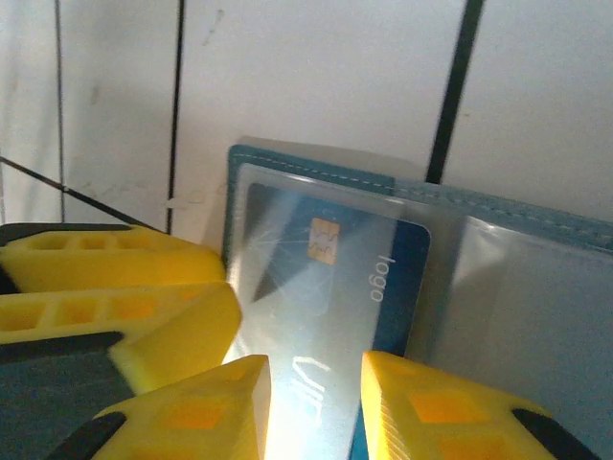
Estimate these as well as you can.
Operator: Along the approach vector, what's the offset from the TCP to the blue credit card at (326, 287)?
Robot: ~1.5 centimetres
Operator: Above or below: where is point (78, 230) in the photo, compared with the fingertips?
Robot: above
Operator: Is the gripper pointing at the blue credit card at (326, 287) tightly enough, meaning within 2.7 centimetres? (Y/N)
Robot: Y
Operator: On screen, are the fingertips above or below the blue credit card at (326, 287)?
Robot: below
